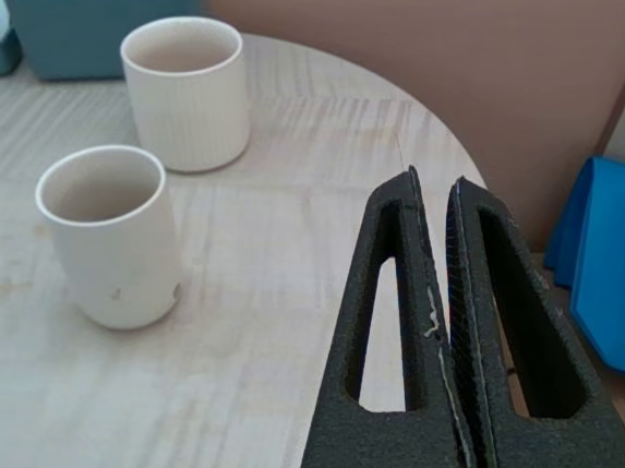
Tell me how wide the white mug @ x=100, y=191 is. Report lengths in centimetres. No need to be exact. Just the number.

7

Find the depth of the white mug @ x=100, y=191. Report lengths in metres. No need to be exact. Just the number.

0.44

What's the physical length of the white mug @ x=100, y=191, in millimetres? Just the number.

116

